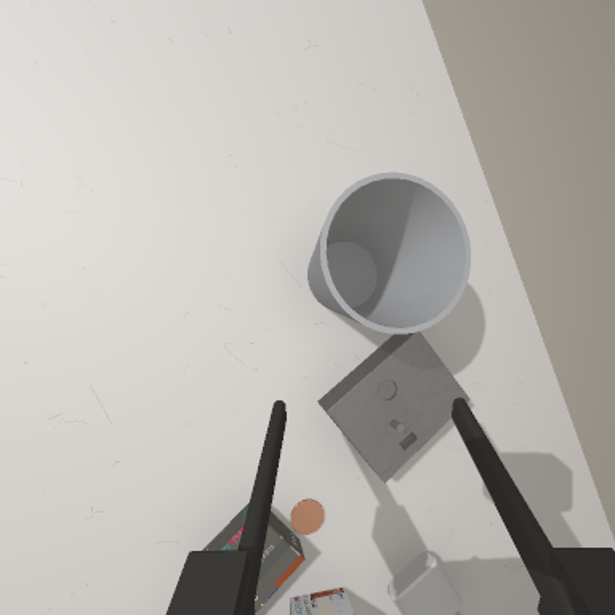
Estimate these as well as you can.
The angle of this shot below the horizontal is 80°.
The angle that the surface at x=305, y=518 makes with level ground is 0°.
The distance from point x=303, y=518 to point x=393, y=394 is 11.0 centimetres.
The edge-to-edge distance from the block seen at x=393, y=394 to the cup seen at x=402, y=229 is 2.8 centimetres.
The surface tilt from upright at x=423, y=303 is 7°.
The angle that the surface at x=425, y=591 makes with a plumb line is 90°.
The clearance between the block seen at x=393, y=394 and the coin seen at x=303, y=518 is 4.4 centimetres.
